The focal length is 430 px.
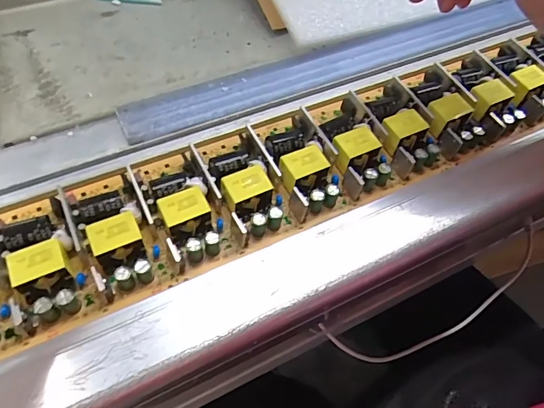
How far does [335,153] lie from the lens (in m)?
0.304

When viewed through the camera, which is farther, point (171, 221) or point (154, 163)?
point (154, 163)

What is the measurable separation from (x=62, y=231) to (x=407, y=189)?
0.752 feet

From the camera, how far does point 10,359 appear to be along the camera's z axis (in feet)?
0.742

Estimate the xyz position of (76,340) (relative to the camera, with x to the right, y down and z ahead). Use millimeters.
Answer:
(-106, 74, 231)

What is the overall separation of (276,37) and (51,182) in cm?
22.2

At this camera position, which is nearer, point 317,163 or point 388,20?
point 317,163

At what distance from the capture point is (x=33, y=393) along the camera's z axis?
21.6cm

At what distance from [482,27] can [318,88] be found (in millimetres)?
189

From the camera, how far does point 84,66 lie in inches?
13.48

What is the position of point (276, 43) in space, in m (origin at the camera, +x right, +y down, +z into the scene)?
(0.004, -0.142, 0.377)

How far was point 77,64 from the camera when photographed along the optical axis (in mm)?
344

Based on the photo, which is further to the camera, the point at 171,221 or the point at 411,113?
the point at 411,113

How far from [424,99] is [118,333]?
0.913 ft

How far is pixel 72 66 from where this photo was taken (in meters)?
0.343

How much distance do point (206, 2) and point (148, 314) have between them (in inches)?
11.81

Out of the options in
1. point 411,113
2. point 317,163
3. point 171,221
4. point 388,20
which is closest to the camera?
point 171,221

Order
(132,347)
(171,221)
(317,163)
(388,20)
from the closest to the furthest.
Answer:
(132,347) → (171,221) → (317,163) → (388,20)

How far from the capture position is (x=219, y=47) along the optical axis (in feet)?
1.211

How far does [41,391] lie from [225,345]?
9.5 centimetres

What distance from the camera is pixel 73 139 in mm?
303

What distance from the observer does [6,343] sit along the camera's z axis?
23.6 cm

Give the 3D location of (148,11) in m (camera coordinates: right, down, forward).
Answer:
(-0.112, -0.174, 0.386)
